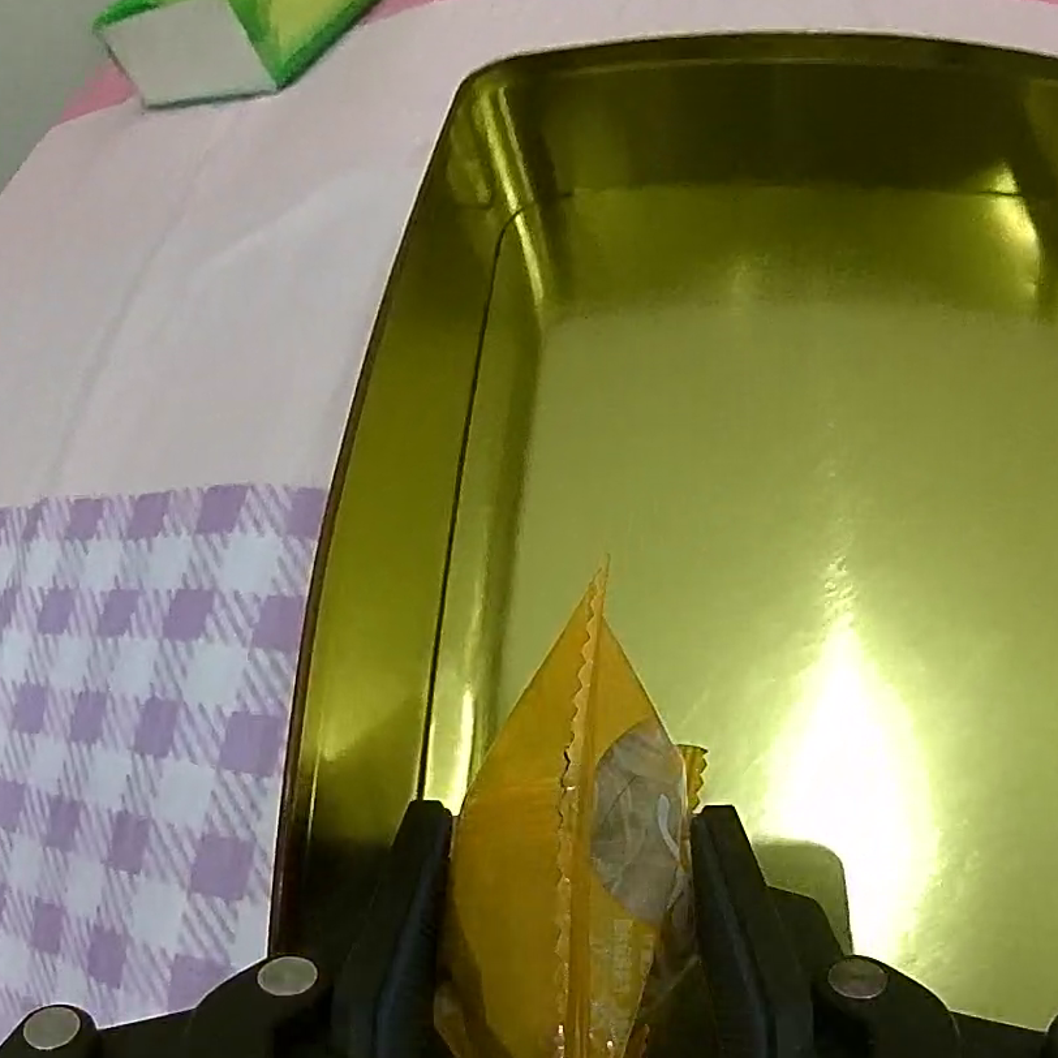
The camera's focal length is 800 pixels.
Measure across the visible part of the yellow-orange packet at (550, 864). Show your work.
Actual size ≈ 3.0 cm
Endpoints: (453, 849), (686, 886)
Apparent size = √((686 - 453)² + (886 - 849)²) = 236 px
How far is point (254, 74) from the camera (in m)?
0.25
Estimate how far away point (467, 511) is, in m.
0.16
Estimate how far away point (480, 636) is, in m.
0.15
